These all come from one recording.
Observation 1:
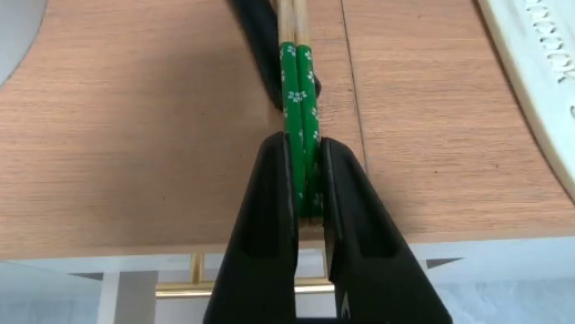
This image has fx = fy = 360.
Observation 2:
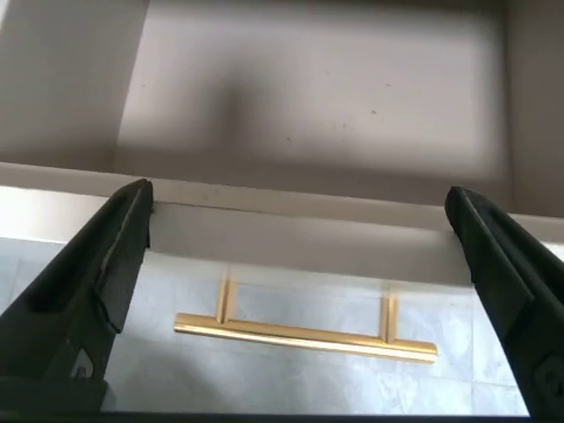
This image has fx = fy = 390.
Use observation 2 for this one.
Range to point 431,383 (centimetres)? 60.3 cm
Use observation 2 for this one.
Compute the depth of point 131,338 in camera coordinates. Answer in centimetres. 61.6 cm
